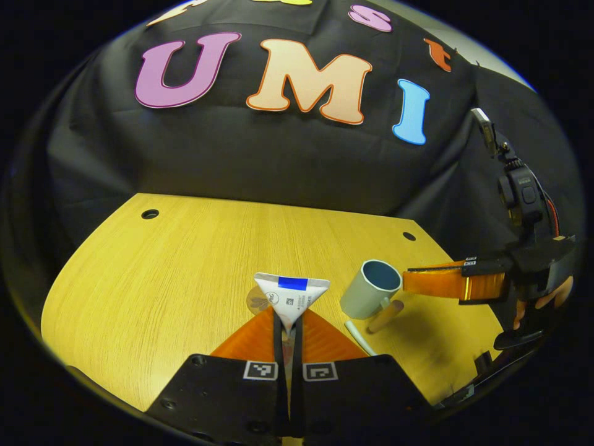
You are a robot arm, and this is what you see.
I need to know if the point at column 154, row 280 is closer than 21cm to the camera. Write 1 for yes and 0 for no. 0
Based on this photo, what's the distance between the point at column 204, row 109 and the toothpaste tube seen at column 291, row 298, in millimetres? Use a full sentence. From the point at column 204, row 109 to the toothpaste tube seen at column 291, row 298 it is 549mm.
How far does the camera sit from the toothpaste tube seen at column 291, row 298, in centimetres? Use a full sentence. Relative to the camera, the toothpaste tube seen at column 291, row 298 sits at a depth of 12.4cm.
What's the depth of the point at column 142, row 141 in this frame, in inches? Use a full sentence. The point at column 142, row 141 appears at a camera distance of 16.0in.
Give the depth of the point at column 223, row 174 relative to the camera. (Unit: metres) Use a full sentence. The point at column 223, row 174 is at a depth of 0.545m.
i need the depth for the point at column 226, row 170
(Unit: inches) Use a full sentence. The depth of the point at column 226, row 170 is 21.2in.
